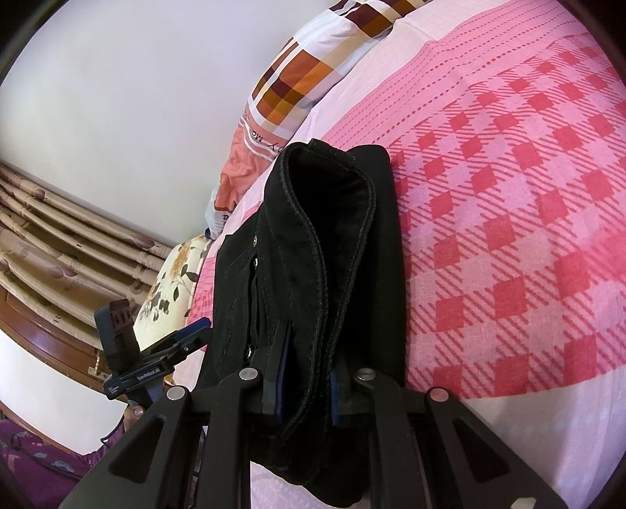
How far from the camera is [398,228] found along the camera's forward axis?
116 mm

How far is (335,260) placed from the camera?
0.110 metres

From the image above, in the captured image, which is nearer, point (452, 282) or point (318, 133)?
point (452, 282)

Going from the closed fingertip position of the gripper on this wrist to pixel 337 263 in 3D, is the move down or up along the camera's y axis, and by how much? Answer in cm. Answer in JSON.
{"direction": "up", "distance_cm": 3.8}

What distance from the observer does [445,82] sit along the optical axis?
0.388 ft

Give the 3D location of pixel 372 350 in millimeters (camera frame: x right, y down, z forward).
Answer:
(27, 37, 98)

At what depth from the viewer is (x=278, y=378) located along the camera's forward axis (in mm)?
81

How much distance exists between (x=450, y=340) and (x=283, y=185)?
0.319ft

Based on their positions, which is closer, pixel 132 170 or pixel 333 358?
pixel 333 358

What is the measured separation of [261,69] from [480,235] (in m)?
0.592

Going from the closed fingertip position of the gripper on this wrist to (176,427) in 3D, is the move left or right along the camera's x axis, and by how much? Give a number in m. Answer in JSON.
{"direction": "left", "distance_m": 0.041}

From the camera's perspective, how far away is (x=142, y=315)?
34.16 inches

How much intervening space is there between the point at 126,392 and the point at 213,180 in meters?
0.770

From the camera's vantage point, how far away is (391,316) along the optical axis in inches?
3.97

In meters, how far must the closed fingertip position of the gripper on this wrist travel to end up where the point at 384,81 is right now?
0.269

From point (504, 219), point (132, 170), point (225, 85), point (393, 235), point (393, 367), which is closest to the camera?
point (504, 219)

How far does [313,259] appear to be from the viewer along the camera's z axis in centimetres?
10.3

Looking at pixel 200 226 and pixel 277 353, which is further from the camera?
pixel 200 226

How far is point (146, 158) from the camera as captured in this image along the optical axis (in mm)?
692

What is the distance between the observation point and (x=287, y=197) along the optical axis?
4.12 inches

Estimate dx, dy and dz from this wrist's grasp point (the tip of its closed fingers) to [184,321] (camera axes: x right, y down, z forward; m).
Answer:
(-0.458, 0.159, 0.631)

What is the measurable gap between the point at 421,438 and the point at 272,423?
0.051 metres

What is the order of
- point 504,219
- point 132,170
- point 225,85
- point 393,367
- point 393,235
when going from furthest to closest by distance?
point 132,170 → point 225,85 → point 393,235 → point 393,367 → point 504,219

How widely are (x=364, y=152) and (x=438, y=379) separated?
0.141 metres

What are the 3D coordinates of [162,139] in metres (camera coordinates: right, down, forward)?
(-0.507, -0.432, 0.620)

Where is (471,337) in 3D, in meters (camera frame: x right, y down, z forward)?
(0.059, 0.026, 0.072)
